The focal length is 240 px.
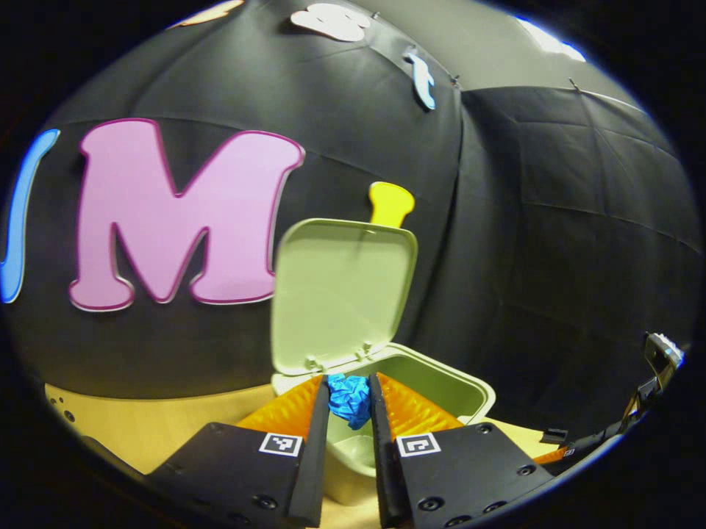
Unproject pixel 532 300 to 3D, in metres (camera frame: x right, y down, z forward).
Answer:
(0.545, 0.117, 0.557)

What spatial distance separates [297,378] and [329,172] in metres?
0.368

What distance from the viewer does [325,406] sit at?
0.324 ft

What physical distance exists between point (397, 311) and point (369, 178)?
1.010 ft

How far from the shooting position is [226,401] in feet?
1.381

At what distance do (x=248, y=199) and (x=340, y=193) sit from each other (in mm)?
173

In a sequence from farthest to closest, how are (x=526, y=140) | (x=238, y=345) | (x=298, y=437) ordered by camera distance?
(x=526, y=140)
(x=238, y=345)
(x=298, y=437)

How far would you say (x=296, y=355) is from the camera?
23.2cm

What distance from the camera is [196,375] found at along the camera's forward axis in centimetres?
32.9

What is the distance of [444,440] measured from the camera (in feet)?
0.181

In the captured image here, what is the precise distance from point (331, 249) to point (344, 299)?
6.8 cm

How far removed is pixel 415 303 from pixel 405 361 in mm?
391

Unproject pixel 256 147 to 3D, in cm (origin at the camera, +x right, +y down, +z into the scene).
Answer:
(-14.5, -20.3, 29.4)

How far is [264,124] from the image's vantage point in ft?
0.951

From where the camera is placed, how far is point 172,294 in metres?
0.270

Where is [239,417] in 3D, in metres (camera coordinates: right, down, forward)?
(-0.255, 0.389, 0.375)

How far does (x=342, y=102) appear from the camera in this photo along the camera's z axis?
0.360m

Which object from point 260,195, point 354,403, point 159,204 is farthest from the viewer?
point 260,195

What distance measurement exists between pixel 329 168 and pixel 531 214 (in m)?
0.609

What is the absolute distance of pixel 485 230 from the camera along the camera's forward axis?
0.657 meters

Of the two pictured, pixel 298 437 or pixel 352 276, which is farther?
pixel 352 276

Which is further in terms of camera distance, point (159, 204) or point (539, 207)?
point (539, 207)

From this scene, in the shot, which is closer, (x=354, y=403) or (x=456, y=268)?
(x=354, y=403)
